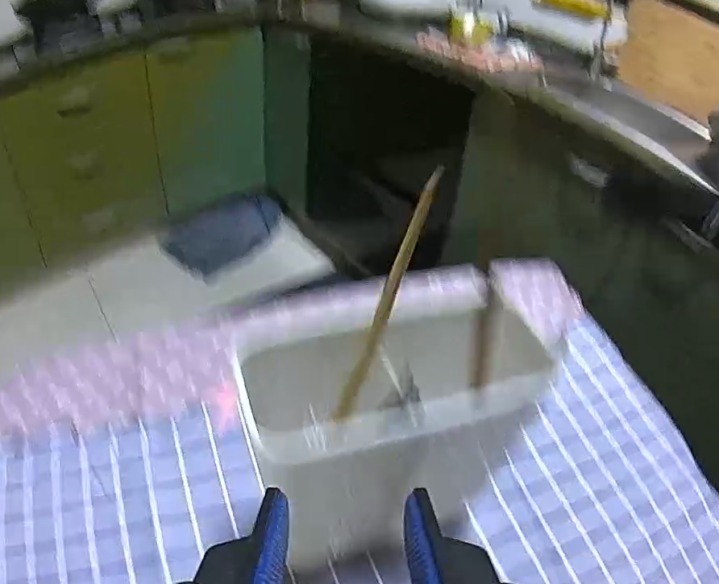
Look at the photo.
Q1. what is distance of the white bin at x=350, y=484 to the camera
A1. 21 cm

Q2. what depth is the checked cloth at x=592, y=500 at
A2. 33 cm

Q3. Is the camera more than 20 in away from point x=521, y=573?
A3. no

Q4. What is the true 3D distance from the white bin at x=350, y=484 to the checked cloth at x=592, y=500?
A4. 24 cm

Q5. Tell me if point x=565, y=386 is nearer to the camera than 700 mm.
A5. yes

